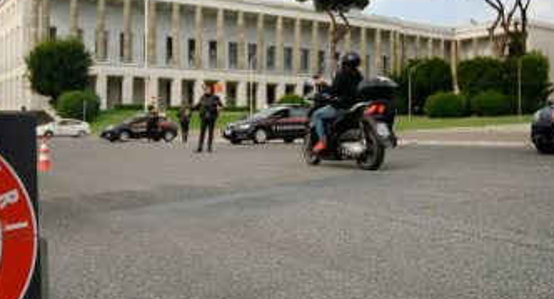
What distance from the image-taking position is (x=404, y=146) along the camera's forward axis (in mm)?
18985

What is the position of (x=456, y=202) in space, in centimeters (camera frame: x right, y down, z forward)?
(185, 56, 672)

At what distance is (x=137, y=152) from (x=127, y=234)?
15.1 metres

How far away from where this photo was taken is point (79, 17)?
3061 inches

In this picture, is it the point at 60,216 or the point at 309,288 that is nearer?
the point at 309,288

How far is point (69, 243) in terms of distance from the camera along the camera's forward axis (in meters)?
5.20

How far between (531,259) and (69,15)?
79.1 metres

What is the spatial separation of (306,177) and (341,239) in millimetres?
4901

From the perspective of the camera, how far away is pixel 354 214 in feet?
20.3

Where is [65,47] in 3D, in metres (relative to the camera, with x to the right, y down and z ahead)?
(-20.05, -9.59, 63.49)

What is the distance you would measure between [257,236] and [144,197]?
124 inches

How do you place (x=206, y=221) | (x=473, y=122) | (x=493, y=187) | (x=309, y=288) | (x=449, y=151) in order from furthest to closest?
(x=473, y=122), (x=449, y=151), (x=493, y=187), (x=206, y=221), (x=309, y=288)

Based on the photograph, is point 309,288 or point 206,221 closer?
point 309,288

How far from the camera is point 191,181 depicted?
32.5 feet

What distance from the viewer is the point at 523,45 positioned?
62600 millimetres

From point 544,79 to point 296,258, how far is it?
48.5 metres

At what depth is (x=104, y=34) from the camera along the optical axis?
78.0 metres

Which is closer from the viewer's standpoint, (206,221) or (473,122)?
(206,221)

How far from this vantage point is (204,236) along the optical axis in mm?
5359

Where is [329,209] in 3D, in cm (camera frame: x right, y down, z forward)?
(53, 61, 657)

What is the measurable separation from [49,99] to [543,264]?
69.2m

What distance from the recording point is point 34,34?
7389 centimetres

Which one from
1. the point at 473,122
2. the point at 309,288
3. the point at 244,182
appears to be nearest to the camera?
the point at 309,288
